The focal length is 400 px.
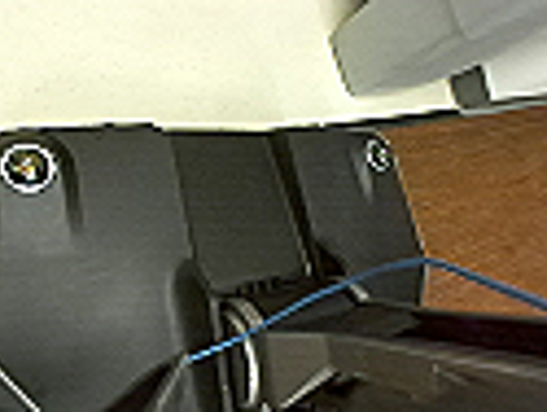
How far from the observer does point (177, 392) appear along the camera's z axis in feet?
0.383

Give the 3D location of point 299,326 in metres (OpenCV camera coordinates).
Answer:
(0.026, 0.121, 0.401)

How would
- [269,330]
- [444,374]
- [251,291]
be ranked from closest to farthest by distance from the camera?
[444,374] < [269,330] < [251,291]

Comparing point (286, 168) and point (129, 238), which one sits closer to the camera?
point (129, 238)

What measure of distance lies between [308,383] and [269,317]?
75mm

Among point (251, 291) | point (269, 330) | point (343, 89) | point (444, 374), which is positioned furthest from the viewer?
point (343, 89)

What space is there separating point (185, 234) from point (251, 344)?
6.34 inches

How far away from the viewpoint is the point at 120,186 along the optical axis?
474 mm

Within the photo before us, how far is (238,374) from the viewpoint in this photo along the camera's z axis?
0.425 m

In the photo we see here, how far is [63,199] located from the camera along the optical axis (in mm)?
439

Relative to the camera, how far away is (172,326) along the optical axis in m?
0.455

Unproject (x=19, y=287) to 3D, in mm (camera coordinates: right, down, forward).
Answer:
(-267, 85, 400)

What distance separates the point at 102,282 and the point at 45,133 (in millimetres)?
184

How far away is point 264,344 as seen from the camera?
15.90 inches

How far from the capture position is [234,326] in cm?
43.1

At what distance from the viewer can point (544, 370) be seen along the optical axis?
0.213m

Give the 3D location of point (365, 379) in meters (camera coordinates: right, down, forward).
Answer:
(0.070, 0.132, 0.310)

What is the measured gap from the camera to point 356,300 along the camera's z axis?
0.480 meters

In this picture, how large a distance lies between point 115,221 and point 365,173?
0.420 m

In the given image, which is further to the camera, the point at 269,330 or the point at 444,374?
the point at 269,330

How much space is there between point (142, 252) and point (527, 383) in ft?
1.255

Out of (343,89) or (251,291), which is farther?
(343,89)

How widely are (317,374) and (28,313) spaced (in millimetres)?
300
